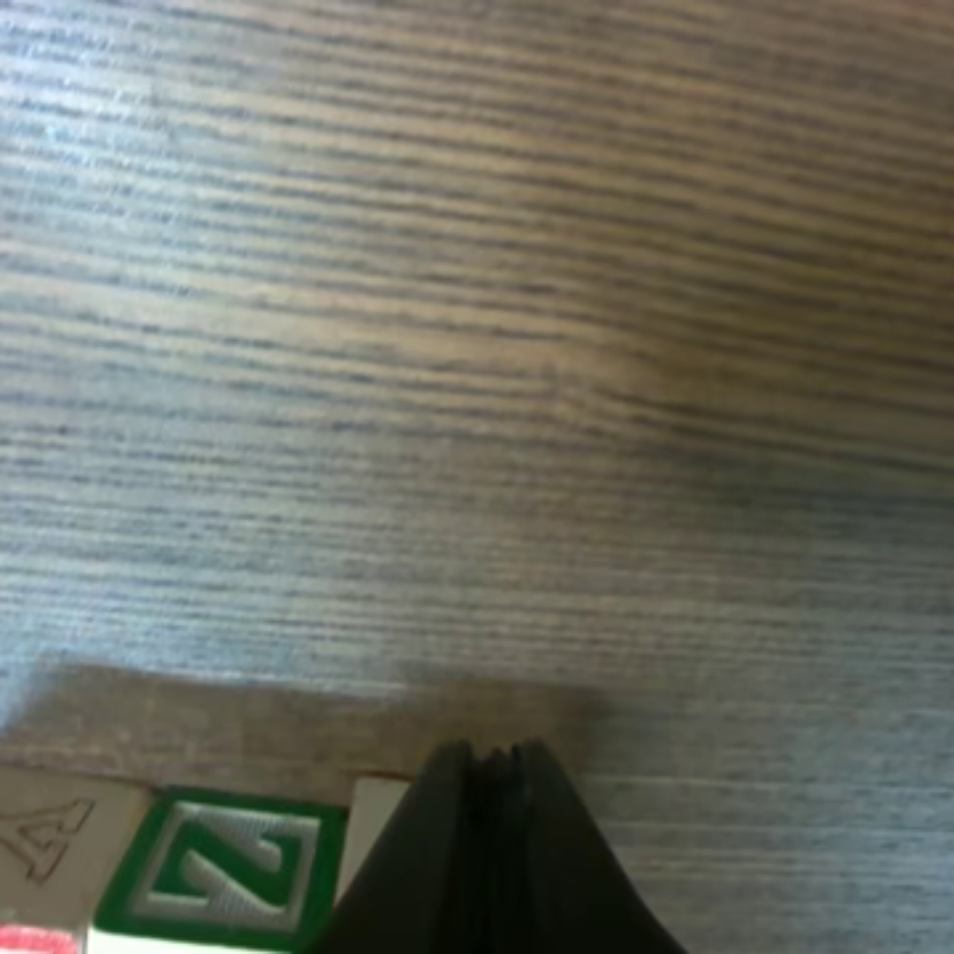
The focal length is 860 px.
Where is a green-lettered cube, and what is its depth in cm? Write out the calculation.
Pixel: (221, 886)
Edges: (117, 871), (337, 871)
Apparent size = 337 - 117 = 220 px
Real size ≈ 3.0 cm
Distance = focal length × real size / apparent size = 860 × 3.0 / 220 = 11.7 cm
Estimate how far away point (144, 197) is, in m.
0.111
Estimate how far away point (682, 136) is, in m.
0.112
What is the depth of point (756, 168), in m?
0.114
